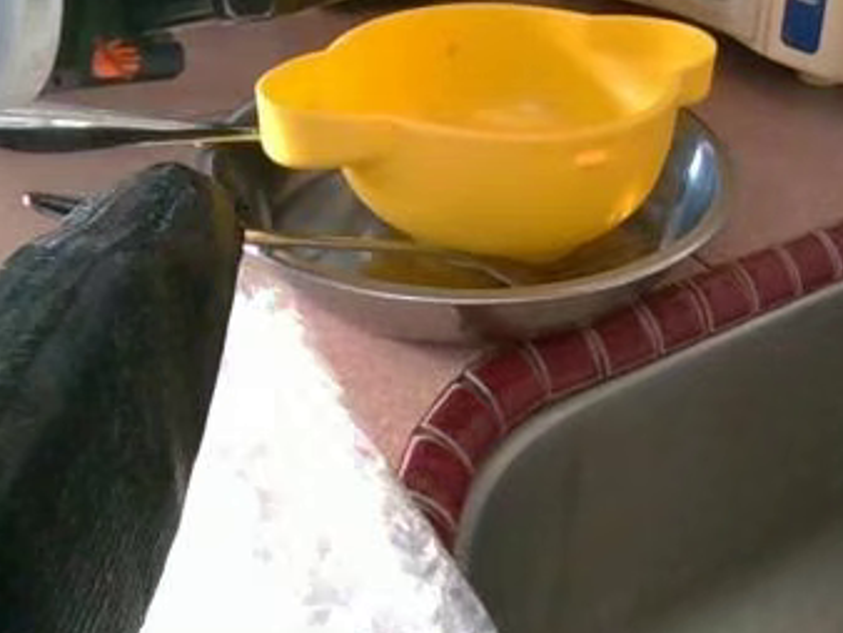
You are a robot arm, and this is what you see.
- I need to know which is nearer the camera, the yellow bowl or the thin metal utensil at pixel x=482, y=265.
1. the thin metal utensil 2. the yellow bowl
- 1. the thin metal utensil
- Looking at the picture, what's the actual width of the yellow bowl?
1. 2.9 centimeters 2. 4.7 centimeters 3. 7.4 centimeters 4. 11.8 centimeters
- 4. 11.8 centimeters
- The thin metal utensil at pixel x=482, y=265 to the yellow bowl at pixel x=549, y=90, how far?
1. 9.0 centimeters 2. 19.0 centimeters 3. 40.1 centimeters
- 1. 9.0 centimeters
